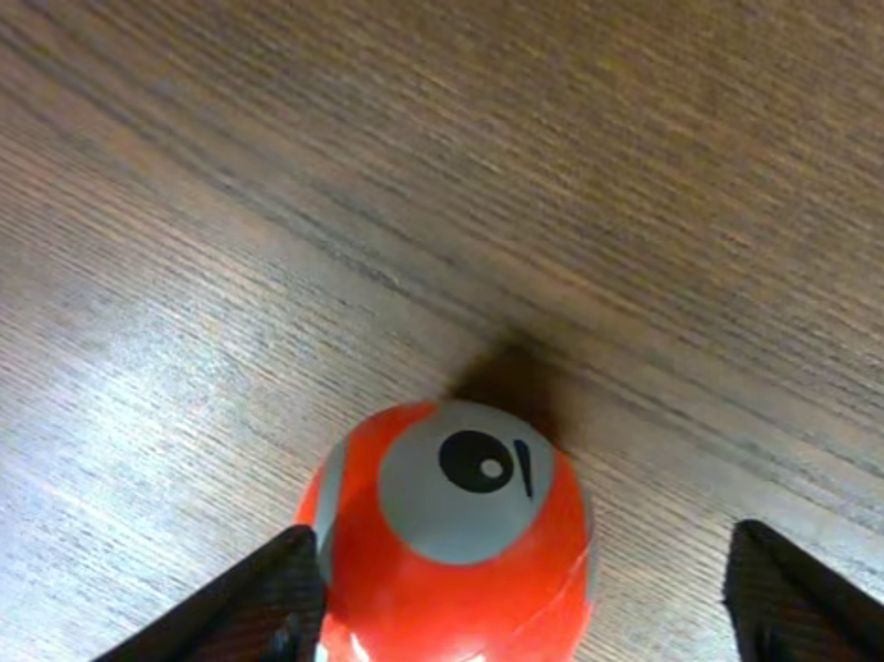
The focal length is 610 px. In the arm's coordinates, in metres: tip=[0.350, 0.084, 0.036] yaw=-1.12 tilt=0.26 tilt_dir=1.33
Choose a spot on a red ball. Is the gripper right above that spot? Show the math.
Red ball: pixel (444, 506)
Going straight down, the gripper lands at: (526, 555)
Error right in the picture: about -0.013 m
Error up in the picture: about 0.007 m
Picture right, in the arm's axes = (cos(yaw), sin(yaw)) = (cos(-1.12), sin(-1.12)) = (0.436, -0.900)
Picture up, in the arm's axes = (-sin(yaw), cos(yaw)) = (0.900, 0.436)
Move = error right * picture right + error up * picture up = -0.013 * (0.436, -0.900) + 0.007 * (0.900, 0.436) = (0.001, 0.015) m
Goal = tip + move = (0.350, 0.084) + (0.001, 0.015) = (0.351, 0.099) m
Length of the move = sqrt(0.001^2 + 0.015^2) = 0.015 m
Lined up (within 0.02 m)? 0.015 < 0.02, so yes
